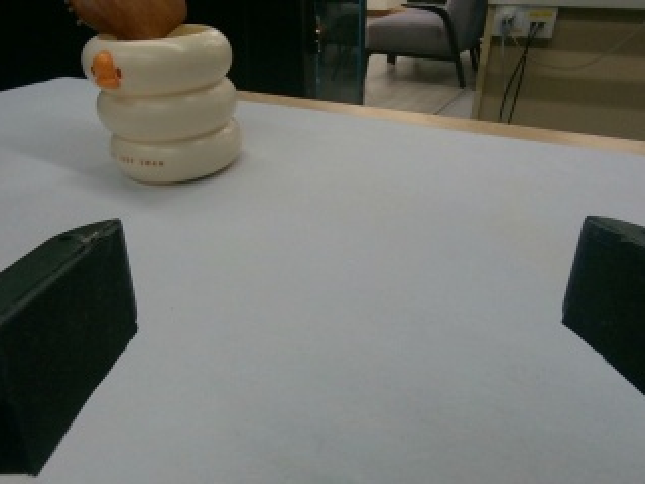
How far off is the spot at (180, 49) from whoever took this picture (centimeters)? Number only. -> 28.3
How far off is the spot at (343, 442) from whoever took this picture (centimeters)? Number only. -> 15.3
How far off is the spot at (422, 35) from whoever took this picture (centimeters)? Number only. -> 311.3
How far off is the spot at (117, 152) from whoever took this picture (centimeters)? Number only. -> 32.0
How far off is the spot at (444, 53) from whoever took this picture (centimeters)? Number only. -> 316.7
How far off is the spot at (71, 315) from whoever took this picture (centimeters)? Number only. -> 6.7
